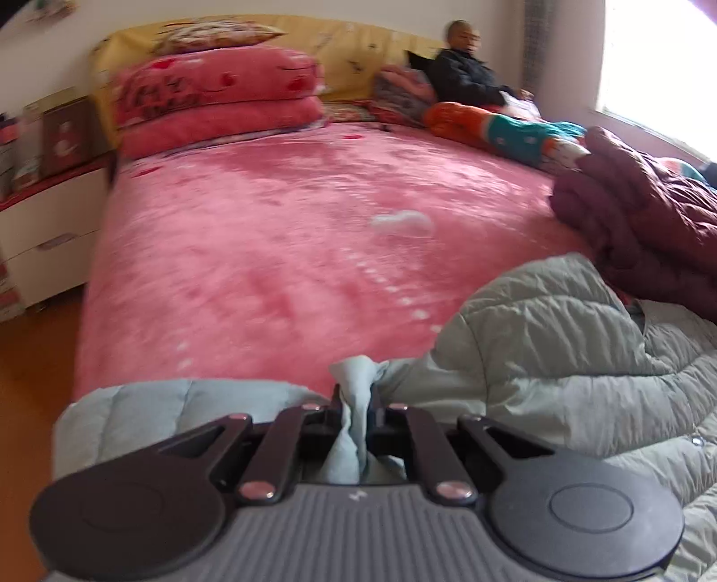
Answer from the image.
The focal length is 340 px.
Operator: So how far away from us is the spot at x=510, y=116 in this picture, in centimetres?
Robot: Approx. 100.3 cm.
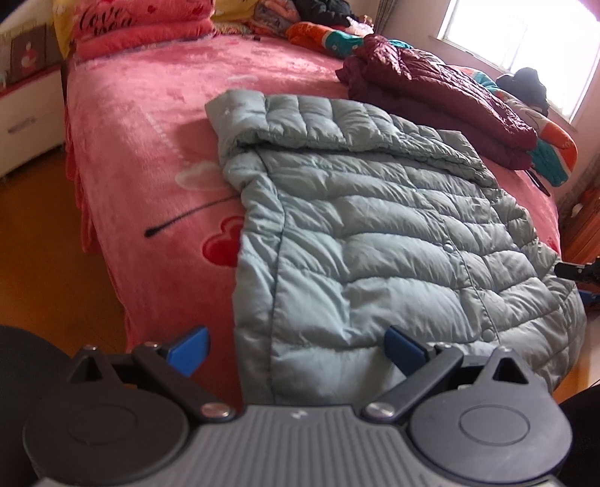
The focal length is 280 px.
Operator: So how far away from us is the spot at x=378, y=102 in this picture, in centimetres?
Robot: Approx. 49.0 cm.
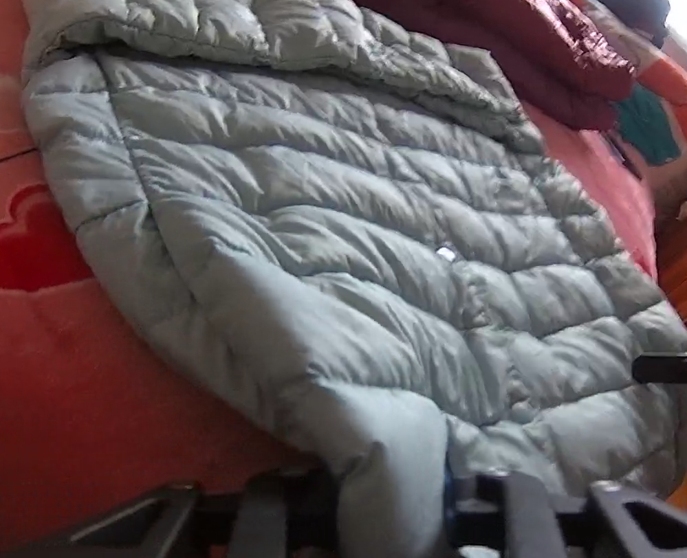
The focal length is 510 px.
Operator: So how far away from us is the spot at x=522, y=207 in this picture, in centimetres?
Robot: Approx. 31.5 cm.
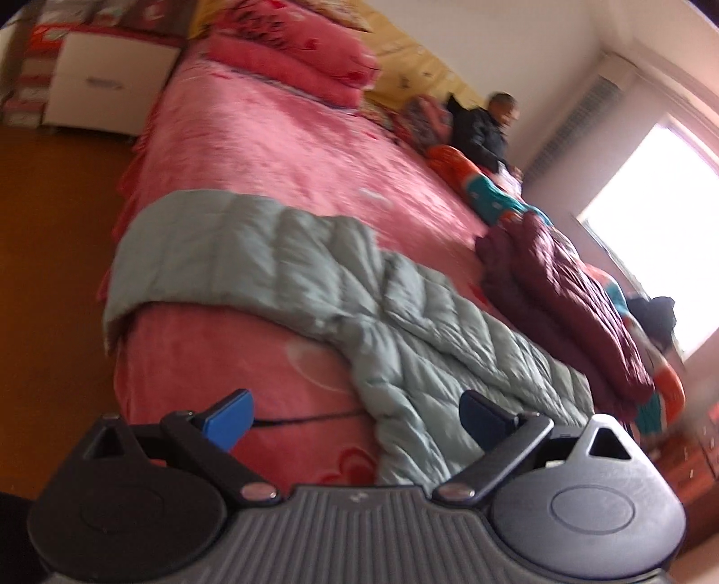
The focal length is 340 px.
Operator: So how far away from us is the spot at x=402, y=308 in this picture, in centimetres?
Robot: Approx. 28.0 cm.
